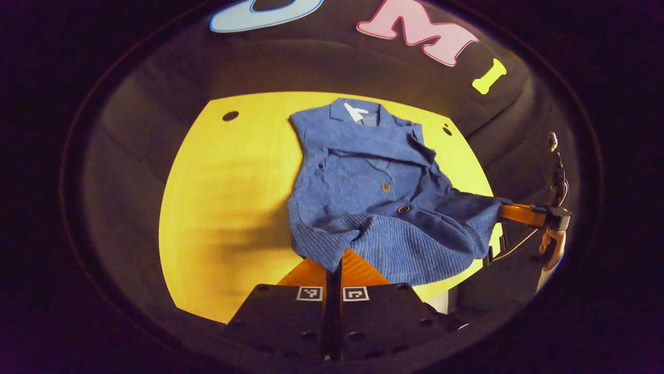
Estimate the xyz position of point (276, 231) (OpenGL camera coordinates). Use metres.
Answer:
(-0.103, -0.085, -0.289)

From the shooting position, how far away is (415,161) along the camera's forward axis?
1.250 feet

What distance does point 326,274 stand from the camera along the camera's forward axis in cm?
10.0

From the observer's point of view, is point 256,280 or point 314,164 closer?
point 256,280

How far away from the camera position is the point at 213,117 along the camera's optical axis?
0.382 m

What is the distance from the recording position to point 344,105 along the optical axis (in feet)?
1.519

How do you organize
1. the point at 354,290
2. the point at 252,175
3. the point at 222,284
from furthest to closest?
the point at 252,175, the point at 222,284, the point at 354,290

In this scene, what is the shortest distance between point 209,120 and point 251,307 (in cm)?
57.6

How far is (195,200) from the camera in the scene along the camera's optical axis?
0.279 metres

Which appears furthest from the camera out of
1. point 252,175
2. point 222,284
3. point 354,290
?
point 252,175

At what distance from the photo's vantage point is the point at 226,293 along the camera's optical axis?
216mm

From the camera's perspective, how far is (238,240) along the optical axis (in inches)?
10.50

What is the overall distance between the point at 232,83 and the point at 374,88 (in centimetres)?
48.0

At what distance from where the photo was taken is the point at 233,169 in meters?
0.327

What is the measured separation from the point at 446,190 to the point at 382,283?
380mm

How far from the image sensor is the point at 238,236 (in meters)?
0.270

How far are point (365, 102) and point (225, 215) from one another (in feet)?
1.860

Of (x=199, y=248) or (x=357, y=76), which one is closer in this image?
(x=199, y=248)

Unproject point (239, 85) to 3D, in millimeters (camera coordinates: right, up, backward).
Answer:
(-296, 384, -363)

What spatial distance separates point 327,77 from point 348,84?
8.3 centimetres

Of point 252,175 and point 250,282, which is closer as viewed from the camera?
point 250,282

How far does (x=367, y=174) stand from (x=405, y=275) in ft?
0.859

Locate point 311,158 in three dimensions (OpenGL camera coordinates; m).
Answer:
(-0.044, 0.079, -0.342)
